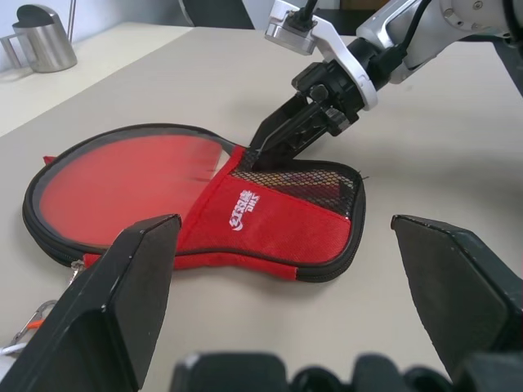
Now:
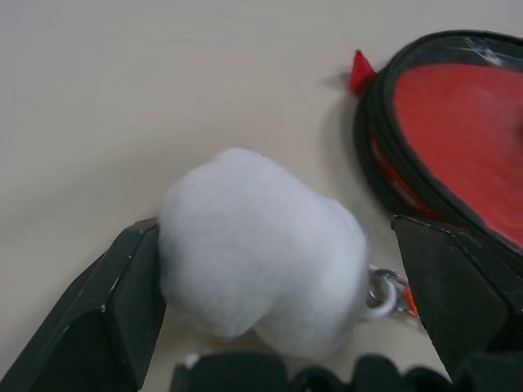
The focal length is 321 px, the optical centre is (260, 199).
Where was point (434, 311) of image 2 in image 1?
on the gripper
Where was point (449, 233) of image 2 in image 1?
on the gripper
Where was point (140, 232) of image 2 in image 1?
on the gripper
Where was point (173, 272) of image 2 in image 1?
out of view
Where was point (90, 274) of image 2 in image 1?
on the gripper
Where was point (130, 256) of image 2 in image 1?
on the gripper
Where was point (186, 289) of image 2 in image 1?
out of view
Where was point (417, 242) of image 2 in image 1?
on the gripper
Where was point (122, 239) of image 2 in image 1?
on the gripper
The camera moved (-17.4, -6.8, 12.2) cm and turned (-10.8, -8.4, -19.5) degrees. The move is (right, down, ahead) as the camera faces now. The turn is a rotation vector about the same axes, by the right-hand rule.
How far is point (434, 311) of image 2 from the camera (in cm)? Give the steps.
Match in image 1: it moves with the camera, so can't triangulate
Depth ~ 7.9 cm
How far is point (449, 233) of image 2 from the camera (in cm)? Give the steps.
Match in image 1: it moves with the camera, so can't triangulate
Depth ~ 7.6 cm
